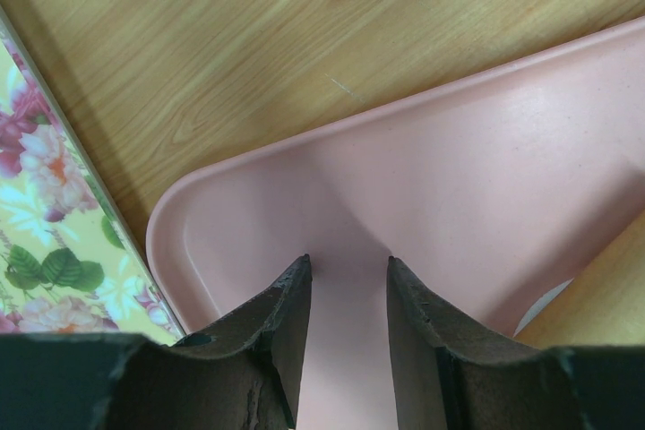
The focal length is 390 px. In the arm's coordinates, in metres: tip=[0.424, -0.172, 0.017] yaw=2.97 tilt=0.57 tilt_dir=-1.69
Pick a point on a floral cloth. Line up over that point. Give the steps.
Floral cloth: at (59, 279)
Going straight down, the gripper lands at: (349, 261)
Gap right in the picture ≈ -0.116 m
Gap up in the picture ≈ -0.011 m
Picture right, in the arm's axes = (cos(yaw), sin(yaw)) = (cos(2.97), sin(2.97)) = (-0.985, 0.171)
Picture up, in the arm's axes = (-sin(yaw), cos(yaw)) = (-0.171, -0.985)
Move = gap right * picture right + gap up * picture up = -0.116 * (-0.985, 0.171) + (-0.011) * (-0.171, -0.985) = (0.116, -0.009) m
Target = tip + move = (0.424, -0.172) + (0.116, -0.009) = (0.540, -0.181) m
Length of the move = sqrt(0.116^2 + (-0.009)^2) = 0.116 m
Lined up before the move (within 0.02 m)? 0.116 >= 0.02, so no
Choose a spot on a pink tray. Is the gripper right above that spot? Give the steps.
Pink tray: at (486, 178)
Going straight down, the gripper lands at: (349, 261)
Gap right in the picture ≈ 0.050 m
Gap up in the picture ≈ 0.034 m
Picture right, in the arm's axes = (cos(yaw), sin(yaw)) = (cos(2.97), sin(2.97)) = (-0.985, 0.171)
Picture up, in the arm's axes = (-sin(yaw), cos(yaw)) = (-0.171, -0.985)
Move = gap right * picture right + gap up * picture up = 0.050 * (-0.985, 0.171) + 0.034 * (-0.171, -0.985) = (-0.055, -0.025) m
Target = tip + move = (0.424, -0.172) + (-0.055, -0.025) = (0.369, -0.197) m
Length of the move = sqrt((-0.055)^2 + (-0.025)^2) = 0.060 m
Lined up (within 0.02 m)? 0.060 >= 0.02, so no
